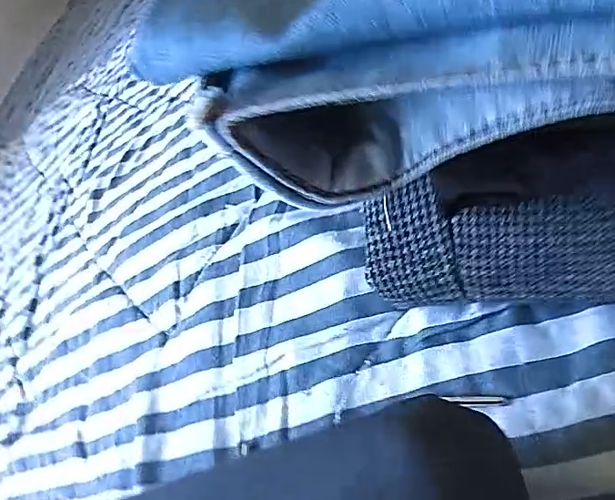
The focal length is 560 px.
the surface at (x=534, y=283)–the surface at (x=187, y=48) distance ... 109mm.
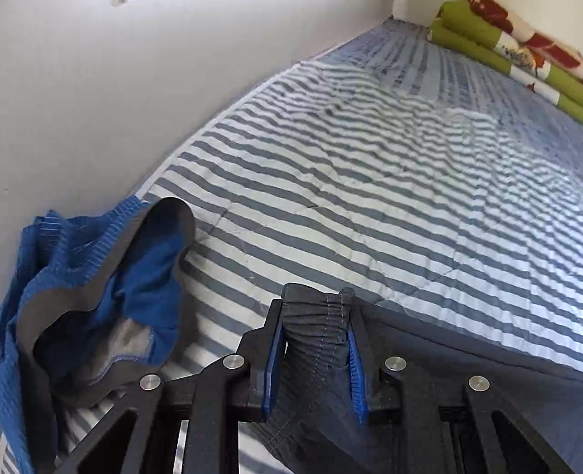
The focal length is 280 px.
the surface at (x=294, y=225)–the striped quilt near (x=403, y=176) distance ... 148mm.
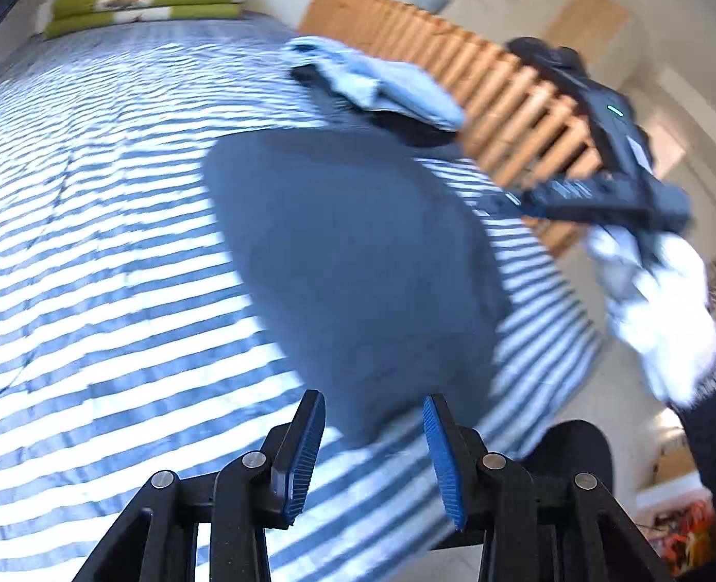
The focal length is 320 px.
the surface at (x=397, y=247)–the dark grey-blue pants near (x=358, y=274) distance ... 59mm.
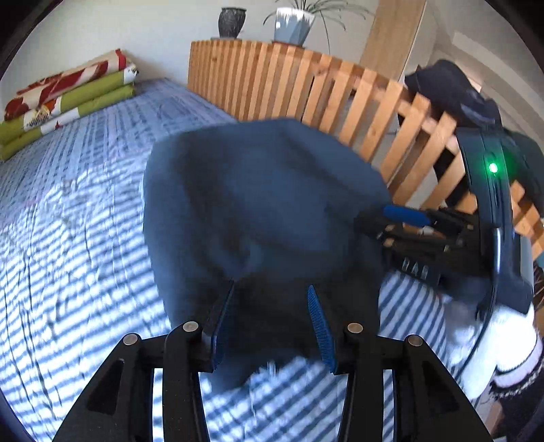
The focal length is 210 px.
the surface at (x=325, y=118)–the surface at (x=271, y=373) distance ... 475mm.
